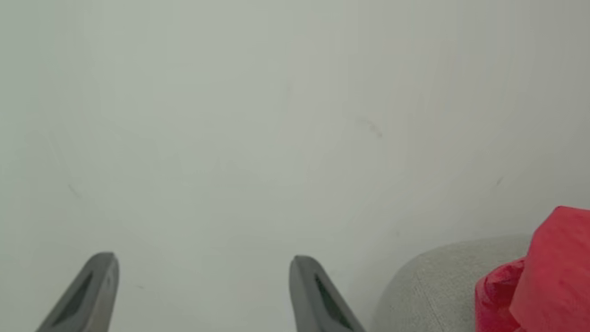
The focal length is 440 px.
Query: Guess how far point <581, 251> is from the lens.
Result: 0.283 meters
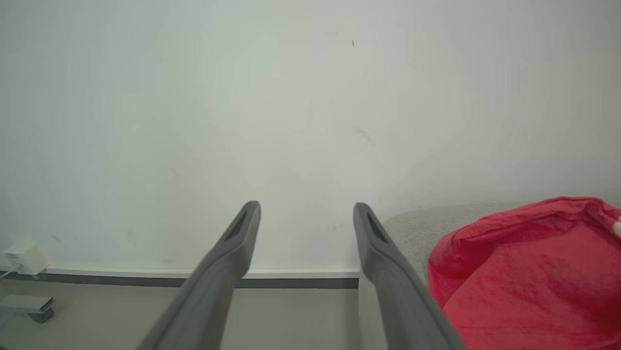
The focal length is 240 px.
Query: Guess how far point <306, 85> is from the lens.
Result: 0.443 meters
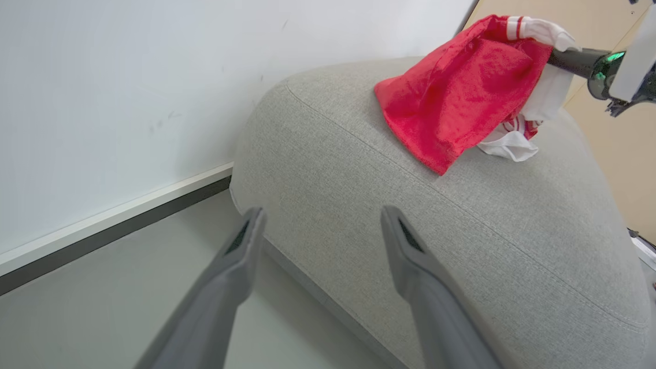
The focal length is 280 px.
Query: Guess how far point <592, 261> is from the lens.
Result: 0.286 meters
